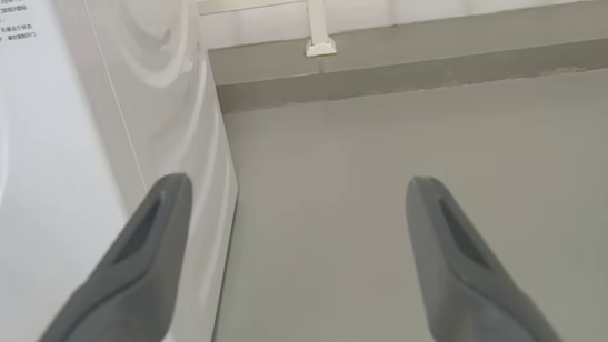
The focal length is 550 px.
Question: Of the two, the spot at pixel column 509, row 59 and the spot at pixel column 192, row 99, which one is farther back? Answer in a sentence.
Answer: I'd go with the spot at pixel column 509, row 59.

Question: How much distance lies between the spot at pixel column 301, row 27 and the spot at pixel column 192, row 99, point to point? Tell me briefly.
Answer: Best guess: 0.74m.

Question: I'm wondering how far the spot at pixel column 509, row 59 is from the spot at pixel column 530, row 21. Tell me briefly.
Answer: Roughly 0.19m in a straight line.

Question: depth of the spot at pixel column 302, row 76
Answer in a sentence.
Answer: I'd say 1.25m.

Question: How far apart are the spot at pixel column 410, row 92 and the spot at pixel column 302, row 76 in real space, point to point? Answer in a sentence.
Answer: The distance is about 0.25m.

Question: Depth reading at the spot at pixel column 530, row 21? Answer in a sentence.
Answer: It's about 1.34m away.

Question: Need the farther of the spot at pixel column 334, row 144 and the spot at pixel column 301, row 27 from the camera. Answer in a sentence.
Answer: The spot at pixel column 301, row 27 lies farther out.

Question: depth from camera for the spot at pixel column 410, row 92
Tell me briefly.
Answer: Estimated at 1.25m.

